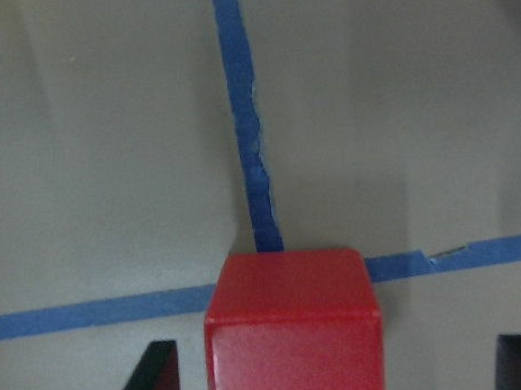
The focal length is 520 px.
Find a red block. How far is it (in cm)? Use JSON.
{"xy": [293, 339], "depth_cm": 14.3}
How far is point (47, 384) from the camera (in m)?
0.20
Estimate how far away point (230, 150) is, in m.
0.18
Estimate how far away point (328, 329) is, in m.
0.14
